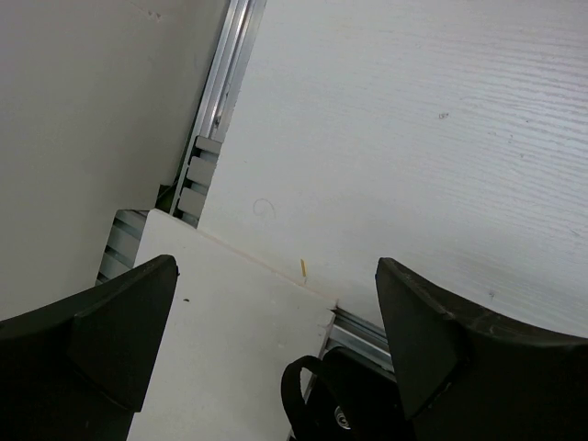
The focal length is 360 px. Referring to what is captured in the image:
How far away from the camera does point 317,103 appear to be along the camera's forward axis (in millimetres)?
249

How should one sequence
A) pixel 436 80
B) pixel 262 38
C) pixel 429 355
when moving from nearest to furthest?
pixel 429 355 < pixel 436 80 < pixel 262 38

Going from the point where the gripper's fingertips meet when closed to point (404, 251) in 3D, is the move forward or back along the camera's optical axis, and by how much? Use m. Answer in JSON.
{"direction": "forward", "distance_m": 0.069}

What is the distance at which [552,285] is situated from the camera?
18.1 cm

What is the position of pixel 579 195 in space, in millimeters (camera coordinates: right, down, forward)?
(145, -14, 177)

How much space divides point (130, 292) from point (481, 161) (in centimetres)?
18.8

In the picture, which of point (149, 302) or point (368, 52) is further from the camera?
point (368, 52)

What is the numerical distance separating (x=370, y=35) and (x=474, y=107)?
0.270 feet

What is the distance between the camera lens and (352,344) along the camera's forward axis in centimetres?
23.2

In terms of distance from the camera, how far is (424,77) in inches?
8.45

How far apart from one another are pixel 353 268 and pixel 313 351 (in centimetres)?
6.2

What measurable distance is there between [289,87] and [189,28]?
14.0 centimetres

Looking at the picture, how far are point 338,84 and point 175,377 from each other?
263 mm

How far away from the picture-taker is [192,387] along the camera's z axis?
290mm

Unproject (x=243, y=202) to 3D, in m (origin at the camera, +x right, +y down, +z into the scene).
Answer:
(-0.034, -0.017, 0.279)

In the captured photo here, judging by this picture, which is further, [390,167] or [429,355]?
[390,167]

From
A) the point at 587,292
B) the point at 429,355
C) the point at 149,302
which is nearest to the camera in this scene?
the point at 429,355

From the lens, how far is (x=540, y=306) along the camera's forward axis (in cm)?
18.3

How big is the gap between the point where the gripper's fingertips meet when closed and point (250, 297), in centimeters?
12.4

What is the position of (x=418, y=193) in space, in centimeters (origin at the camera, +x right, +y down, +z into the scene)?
(7.8, -1.8, 21.5)

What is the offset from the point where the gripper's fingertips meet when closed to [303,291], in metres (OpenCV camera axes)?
(0.017, 0.029, 0.096)

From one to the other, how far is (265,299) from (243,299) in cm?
2.0

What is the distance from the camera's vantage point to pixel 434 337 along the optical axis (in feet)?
0.296

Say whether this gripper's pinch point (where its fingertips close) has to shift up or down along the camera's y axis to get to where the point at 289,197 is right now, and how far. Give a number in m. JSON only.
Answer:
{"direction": "up", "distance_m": 0.036}

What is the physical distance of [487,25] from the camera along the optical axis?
0.652 ft

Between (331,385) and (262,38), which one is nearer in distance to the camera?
(331,385)

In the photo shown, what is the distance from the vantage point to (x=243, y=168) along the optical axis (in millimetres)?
279
